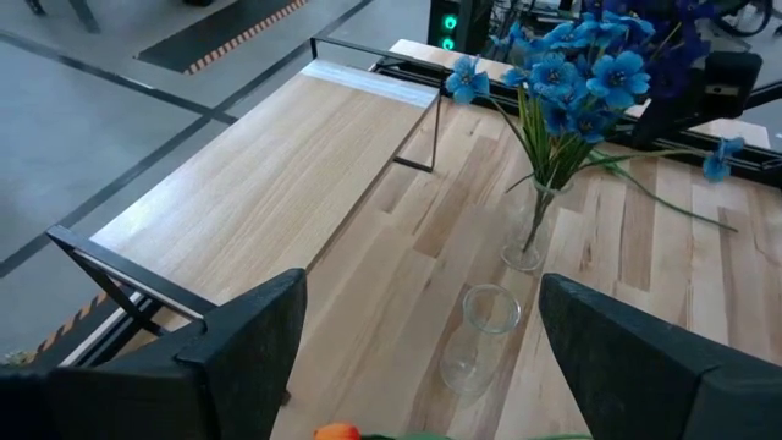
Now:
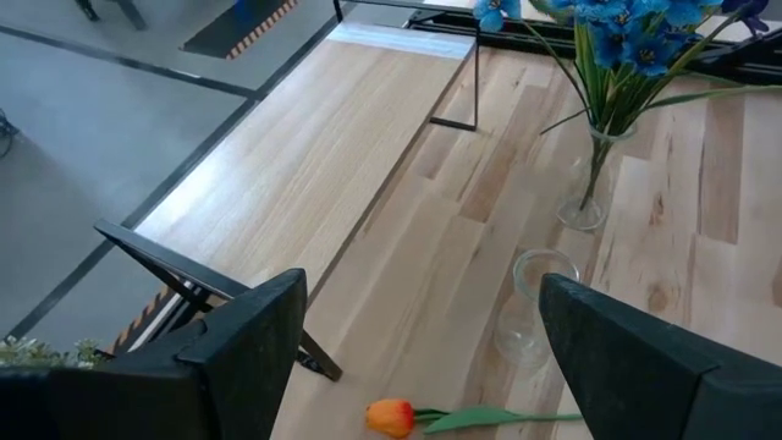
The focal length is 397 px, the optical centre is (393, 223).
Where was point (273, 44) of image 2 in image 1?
[235, 65]
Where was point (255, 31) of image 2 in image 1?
[218, 50]
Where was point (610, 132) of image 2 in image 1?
[552, 186]
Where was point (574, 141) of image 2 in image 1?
[520, 190]
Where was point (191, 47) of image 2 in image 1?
[146, 56]
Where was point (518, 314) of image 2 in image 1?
[464, 344]
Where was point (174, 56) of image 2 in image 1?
[126, 64]
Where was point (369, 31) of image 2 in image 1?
[342, 71]
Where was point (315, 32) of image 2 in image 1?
[279, 60]
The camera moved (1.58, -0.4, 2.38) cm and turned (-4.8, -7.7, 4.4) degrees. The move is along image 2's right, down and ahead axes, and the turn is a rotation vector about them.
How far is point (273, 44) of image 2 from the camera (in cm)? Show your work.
Same point in image 1: (235, 65)
Lens distortion: small
With the camera's turn undone = (235, 65) rotated by (4.8, 7.7, -4.4) degrees = (277, 44)
Disparity in x = 277 − 273 = 4 px, too small to triangulate
Depth ≈ 251.0 cm
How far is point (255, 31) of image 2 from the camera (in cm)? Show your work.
Same point in image 1: (218, 50)
Lens distortion: small
With the camera's turn undone = (218, 50) rotated by (4.8, 7.7, -4.4) degrees = (260, 31)
Disparity in x = 260 − 255 = 5 px, too small to triangulate
Depth ≈ 264.5 cm
